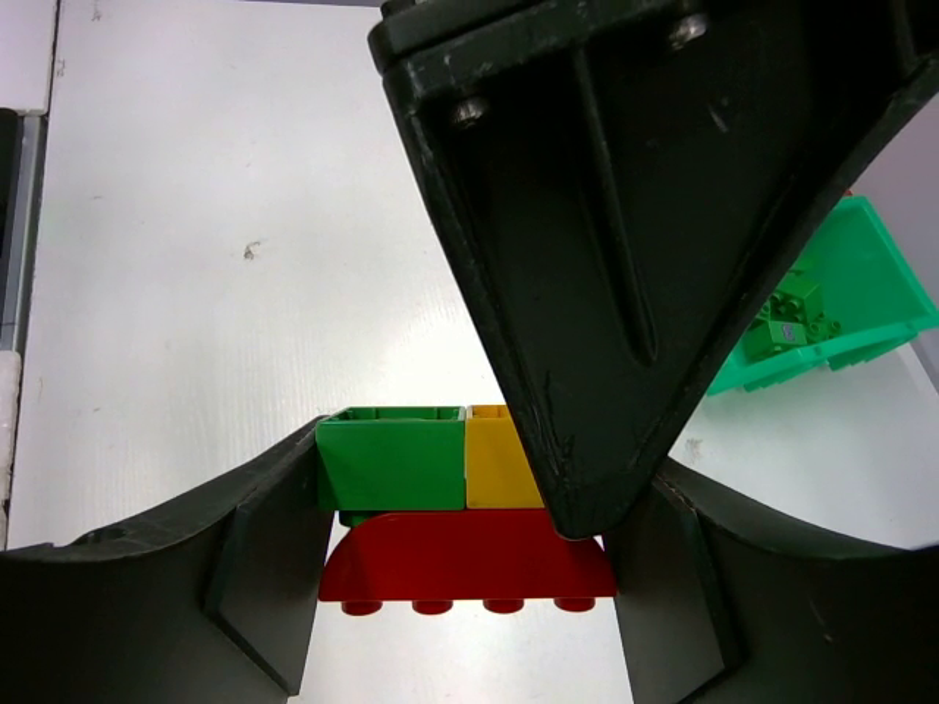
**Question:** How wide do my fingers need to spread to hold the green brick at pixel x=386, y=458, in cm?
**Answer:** 3.0

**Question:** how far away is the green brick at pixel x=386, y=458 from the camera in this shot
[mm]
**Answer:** 122

